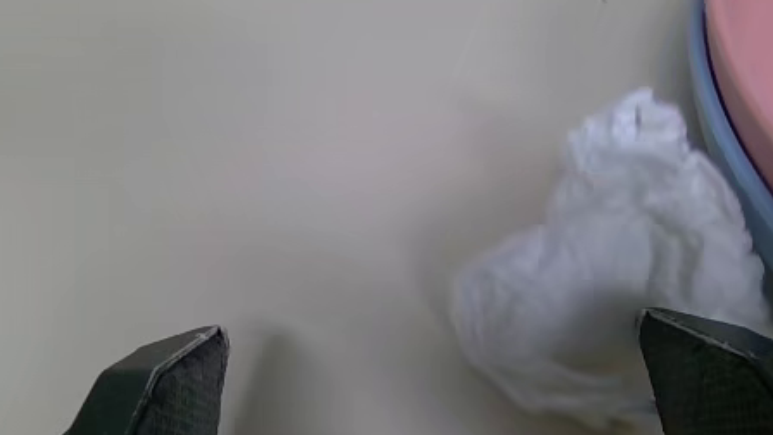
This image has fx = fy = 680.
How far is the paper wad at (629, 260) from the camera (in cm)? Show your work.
True span: about 4.9 cm
Edge pixels: (472, 365), (732, 192)
Span in the image = sqrt((732 - 472)^2 + (365 - 192)^2) = 312 px
Depth = focal length * true span / span in the image = 680 * 4.9 / 312 = 10.7 cm
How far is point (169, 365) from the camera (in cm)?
7.8
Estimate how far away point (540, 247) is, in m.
0.109
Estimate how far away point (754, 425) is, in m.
0.071
